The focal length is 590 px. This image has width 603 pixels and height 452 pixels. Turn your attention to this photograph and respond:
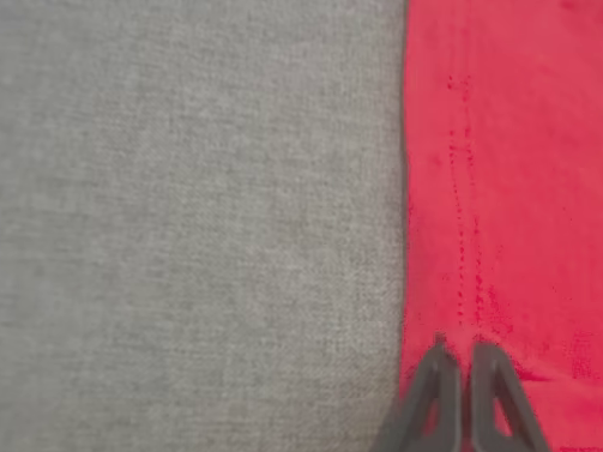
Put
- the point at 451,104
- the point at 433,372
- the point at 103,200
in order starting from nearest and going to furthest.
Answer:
the point at 433,372 → the point at 103,200 → the point at 451,104

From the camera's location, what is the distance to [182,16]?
0.538 feet

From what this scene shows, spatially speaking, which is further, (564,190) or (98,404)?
(564,190)

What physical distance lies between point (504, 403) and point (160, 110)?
0.102 metres

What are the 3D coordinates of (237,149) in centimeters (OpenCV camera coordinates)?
(-1.3, -1.7, 14.4)

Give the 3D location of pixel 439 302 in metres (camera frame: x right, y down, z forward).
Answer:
(0.029, 0.016, 0.124)

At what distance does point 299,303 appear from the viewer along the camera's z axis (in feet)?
0.413

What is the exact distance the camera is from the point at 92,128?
143 millimetres

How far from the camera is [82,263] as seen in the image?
12.7cm

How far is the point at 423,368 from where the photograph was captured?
0.301 ft

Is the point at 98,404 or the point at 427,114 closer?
the point at 98,404

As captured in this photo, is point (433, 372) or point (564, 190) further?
point (564, 190)

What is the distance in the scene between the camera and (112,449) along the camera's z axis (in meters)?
0.110

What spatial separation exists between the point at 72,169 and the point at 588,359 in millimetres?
116

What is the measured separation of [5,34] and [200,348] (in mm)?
84

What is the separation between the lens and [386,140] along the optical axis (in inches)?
5.90

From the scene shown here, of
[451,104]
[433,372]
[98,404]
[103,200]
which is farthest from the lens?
[451,104]

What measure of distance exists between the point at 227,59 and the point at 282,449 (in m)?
0.094

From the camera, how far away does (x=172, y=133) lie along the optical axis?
145 millimetres

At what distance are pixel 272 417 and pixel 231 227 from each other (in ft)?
0.137

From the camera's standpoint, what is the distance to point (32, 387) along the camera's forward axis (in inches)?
4.54

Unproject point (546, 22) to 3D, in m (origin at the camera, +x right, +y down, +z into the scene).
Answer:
(0.074, -0.064, 0.177)

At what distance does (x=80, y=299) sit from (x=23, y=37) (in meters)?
0.065
